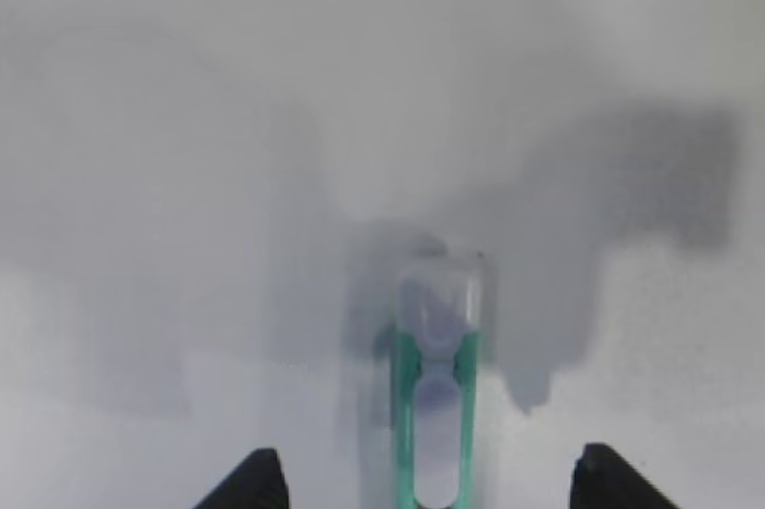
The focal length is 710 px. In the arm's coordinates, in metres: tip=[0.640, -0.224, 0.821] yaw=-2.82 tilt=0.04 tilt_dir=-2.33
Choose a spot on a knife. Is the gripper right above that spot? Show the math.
Knife: pixel (433, 476)
Where the gripper would land: (422, 427)
Gap right in the picture: about 0.002 m
Gap up in the picture: about -0.010 m
Picture right, in the arm's axes = (cos(yaw), sin(yaw)) = (cos(-2.82), sin(-2.82)) = (-0.949, -0.316)
Picture up, in the arm's axes = (-sin(yaw), cos(yaw)) = (0.316, -0.949)
Move = gap right * picture right + gap up * picture up = 0.002 * (-0.949, -0.316) + (-0.010) * (0.316, -0.949) = (-0.005, 0.009) m
Goal = tip + move = (0.640, -0.224) + (-0.005, 0.009) = (0.635, -0.215) m
Length of the move = sqrt((-0.005)^2 + 0.009^2) = 0.010 m
Lined up (within 0.02 m)? 0.010 < 0.02, so yes
